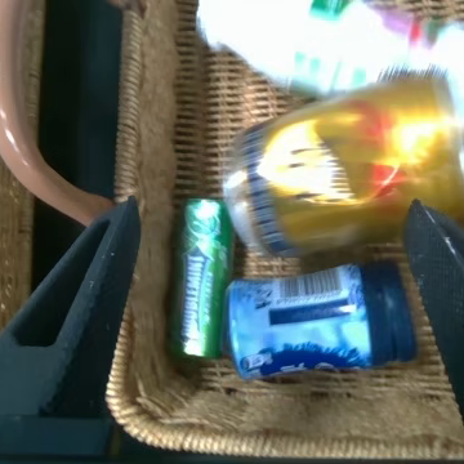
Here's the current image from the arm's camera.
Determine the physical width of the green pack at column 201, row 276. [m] 0.030 m
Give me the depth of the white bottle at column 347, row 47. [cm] 19.4 cm
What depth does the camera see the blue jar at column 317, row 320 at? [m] 0.187 m
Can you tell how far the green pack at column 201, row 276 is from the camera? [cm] 22.3 cm
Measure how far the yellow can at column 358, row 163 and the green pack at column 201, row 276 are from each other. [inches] 4.0 in
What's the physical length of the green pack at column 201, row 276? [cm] 8.4 cm
